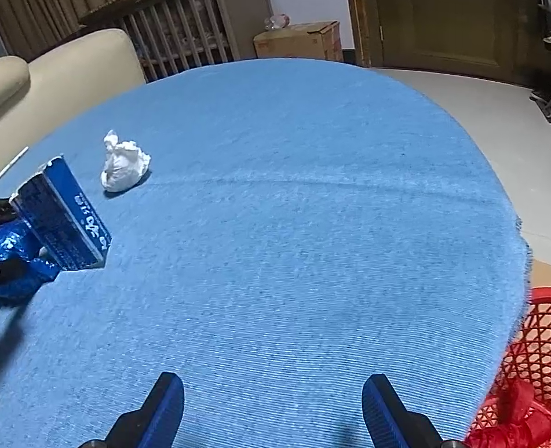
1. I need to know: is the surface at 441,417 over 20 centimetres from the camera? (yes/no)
no
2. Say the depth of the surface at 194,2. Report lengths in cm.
approx. 176.6 centimetres
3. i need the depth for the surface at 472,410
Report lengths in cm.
approx. 13.7 centimetres
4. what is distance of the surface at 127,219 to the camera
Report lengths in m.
approx. 0.311 metres
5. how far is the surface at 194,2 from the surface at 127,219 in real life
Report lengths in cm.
approx. 199.0 centimetres
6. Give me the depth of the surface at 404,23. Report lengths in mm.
approx. 2083 millimetres
